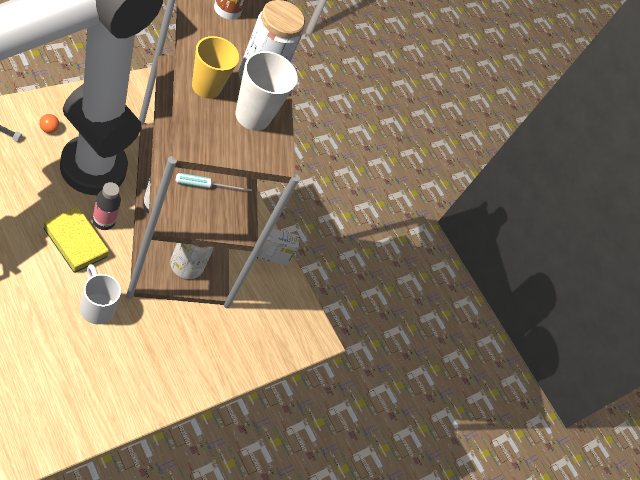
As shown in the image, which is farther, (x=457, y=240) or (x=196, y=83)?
(x=457, y=240)

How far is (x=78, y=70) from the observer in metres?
2.973

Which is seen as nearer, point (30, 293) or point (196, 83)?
point (196, 83)

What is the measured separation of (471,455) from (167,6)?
1.792 m

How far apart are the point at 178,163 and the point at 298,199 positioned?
173.4 centimetres

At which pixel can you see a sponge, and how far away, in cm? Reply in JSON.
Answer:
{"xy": [75, 239], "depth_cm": 163.4}

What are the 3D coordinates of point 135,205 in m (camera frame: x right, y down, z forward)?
(-0.379, -0.071, 1.741)

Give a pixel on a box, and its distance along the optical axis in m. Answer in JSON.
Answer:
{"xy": [279, 247], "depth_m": 1.735}

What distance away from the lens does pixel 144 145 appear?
180.7cm

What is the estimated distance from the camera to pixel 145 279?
65.03 inches

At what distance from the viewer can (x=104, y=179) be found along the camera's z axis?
1714 mm

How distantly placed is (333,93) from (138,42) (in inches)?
30.01

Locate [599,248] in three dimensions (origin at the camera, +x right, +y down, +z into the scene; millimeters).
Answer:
(837, 25, 2539)

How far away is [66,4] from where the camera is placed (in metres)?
1.278

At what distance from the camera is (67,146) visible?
5.657 feet

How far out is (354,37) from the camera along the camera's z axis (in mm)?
3512

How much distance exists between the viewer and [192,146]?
4.234ft

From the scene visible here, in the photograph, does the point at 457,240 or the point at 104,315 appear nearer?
the point at 104,315

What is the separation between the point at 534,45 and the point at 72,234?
110.62 inches
